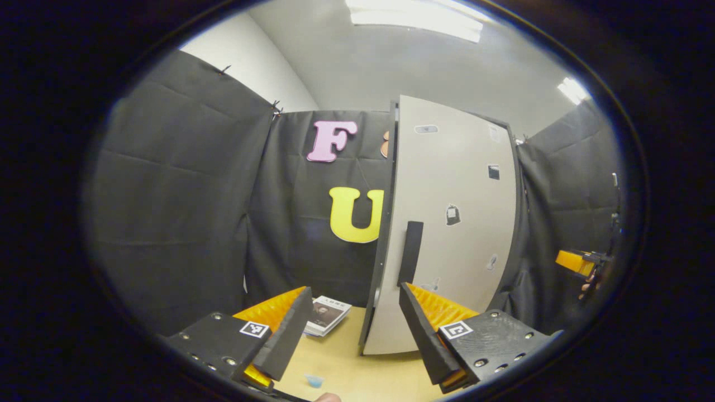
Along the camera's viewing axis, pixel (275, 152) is 103.5 cm out.
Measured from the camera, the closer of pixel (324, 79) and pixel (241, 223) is pixel (241, 223).
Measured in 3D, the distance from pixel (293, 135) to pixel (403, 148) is 90.3 cm.
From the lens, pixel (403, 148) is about 42.7 cm away.
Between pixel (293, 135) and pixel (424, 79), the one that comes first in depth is pixel (293, 135).
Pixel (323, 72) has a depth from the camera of 190.0 cm.
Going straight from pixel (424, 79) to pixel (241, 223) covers 277.9 cm.
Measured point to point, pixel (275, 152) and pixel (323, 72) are 203.0 cm apart.
